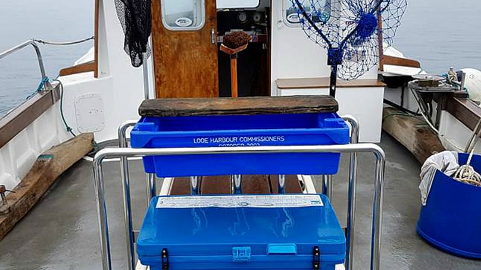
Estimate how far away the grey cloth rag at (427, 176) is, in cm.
309.2
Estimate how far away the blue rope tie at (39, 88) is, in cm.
448.2
